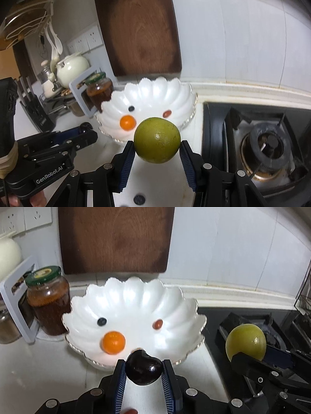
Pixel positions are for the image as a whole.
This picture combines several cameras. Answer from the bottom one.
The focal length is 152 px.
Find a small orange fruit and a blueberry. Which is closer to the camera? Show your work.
Small orange fruit: pixel (113, 343), depth ≈ 26.8 cm
Blueberry: pixel (102, 321), depth ≈ 33.6 cm
Compare the depths: 26.8 < 33.6
Closer: small orange fruit
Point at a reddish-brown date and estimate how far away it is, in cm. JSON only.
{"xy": [158, 324], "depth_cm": 33.7}
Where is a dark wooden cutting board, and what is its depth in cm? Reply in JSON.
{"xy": [118, 214], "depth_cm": 26.6}
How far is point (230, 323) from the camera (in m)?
0.315
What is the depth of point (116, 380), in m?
0.091
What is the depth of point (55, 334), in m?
0.312
